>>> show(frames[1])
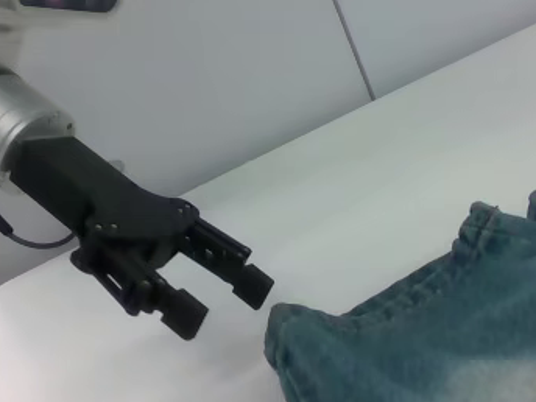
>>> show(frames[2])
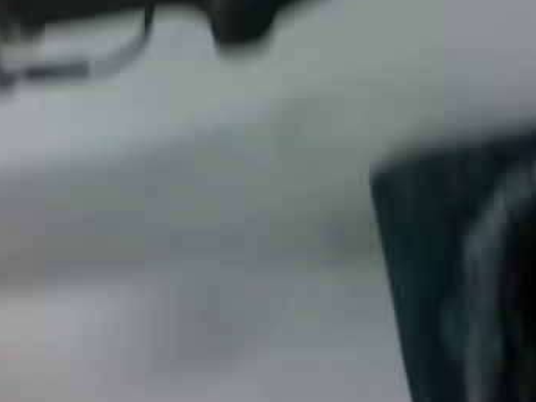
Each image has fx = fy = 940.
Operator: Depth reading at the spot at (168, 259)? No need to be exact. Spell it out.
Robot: Three hundred seventy-one millimetres
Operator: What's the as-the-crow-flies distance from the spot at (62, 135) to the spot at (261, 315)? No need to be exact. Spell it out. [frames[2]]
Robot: One hundred thirty millimetres
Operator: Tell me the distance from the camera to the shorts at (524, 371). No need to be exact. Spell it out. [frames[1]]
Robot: Four hundred thirty-four millimetres
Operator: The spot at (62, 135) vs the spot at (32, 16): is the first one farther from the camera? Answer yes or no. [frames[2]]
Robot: Yes
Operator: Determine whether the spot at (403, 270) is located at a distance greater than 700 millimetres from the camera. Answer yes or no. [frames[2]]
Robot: No
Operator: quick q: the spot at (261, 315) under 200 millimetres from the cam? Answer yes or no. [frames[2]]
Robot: No
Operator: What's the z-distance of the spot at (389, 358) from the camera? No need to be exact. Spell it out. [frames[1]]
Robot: Four hundred eighty-five millimetres
